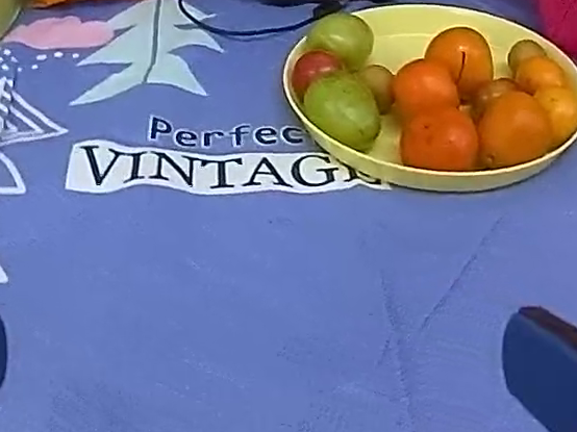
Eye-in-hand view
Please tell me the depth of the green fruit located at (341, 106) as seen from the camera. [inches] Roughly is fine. 16
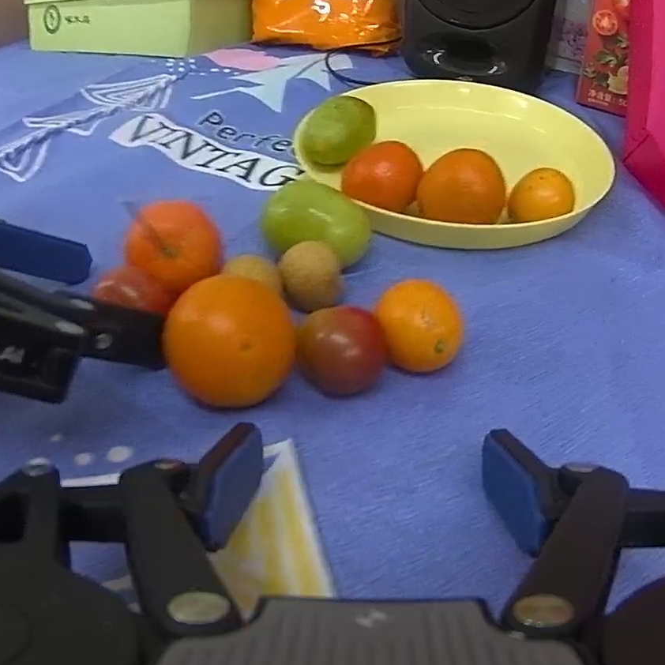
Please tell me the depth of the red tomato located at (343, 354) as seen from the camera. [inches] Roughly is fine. 7
